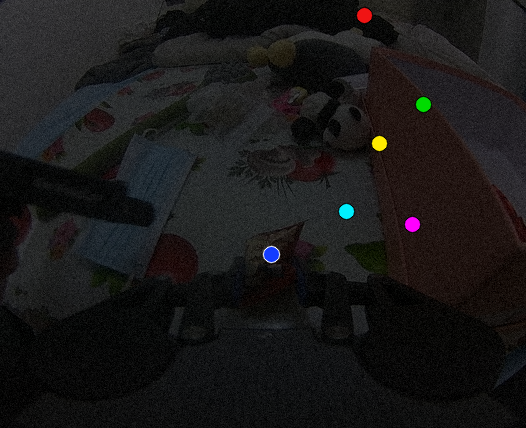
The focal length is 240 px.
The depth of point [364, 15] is 18 inches.
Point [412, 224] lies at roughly 6 inches from the camera.
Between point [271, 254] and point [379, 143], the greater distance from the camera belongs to point [379, 143].
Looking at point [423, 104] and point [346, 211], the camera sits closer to point [423, 104].
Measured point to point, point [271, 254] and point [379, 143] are 7 inches apart.
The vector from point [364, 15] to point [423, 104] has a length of 21 inches.
